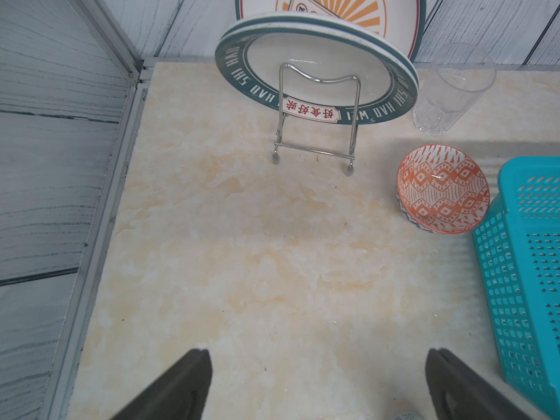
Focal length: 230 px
The camera is separated from the orange-patterned bowl located at x=442, y=184 by 0.334 m.
The up/down move of the end effector in its own frame that lines it up with the green-rimmed plate located at x=246, y=48 is 0.123 m up.
To center on the green-rimmed plate located at x=246, y=48, the arm must translate left.
Distance from the fingertips to the turquoise basket located at x=556, y=237: 0.422 m.
With respect to the fingers, the orange-patterned bowl located at x=442, y=184 is located on the right.
From the viewpoint of this photo, the green-rimmed plate located at x=246, y=48 is 0.211 m away.
